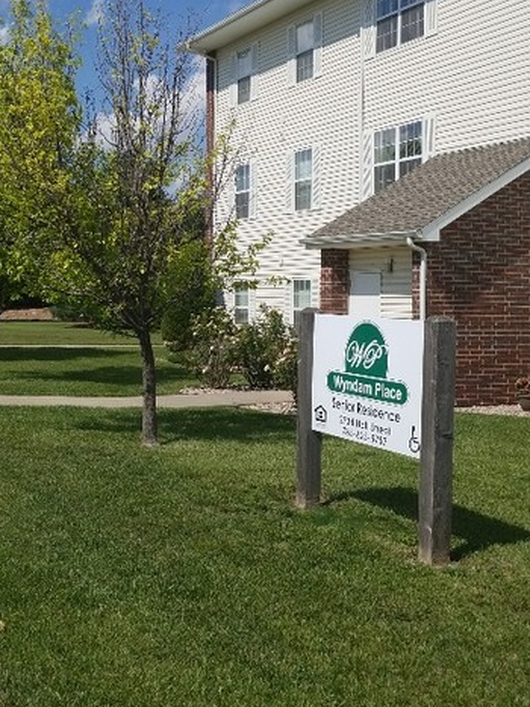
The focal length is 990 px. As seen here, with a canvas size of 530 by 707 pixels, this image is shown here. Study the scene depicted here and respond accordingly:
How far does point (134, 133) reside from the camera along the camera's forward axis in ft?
36.0

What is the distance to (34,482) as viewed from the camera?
343 inches

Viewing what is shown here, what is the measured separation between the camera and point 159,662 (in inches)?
185

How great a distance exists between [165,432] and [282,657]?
7.74 metres

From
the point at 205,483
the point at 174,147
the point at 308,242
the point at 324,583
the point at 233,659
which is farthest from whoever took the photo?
the point at 308,242

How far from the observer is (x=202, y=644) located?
16.3 feet

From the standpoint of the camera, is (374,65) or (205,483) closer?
(205,483)

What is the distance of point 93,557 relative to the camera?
251 inches

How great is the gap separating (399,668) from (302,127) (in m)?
18.5

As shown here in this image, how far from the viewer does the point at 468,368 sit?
50.1ft

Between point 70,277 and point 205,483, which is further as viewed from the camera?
point 70,277

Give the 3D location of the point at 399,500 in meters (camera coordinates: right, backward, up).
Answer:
(1.12, -8.35, -1.22)

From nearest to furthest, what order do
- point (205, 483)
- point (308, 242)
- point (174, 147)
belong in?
point (205, 483) → point (174, 147) → point (308, 242)

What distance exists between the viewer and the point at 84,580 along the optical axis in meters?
5.91

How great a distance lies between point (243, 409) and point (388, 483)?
629cm

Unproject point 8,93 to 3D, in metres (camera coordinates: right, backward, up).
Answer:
(-4.20, -16.06, 4.26)

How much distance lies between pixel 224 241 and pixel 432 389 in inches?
245

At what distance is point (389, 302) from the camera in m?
17.2

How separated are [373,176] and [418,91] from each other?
2.06m

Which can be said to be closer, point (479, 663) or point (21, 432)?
point (479, 663)

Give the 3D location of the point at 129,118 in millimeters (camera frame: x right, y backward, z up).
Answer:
(-1499, -10888, 2599)

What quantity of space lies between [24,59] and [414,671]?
1686 cm

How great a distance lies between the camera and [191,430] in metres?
12.6
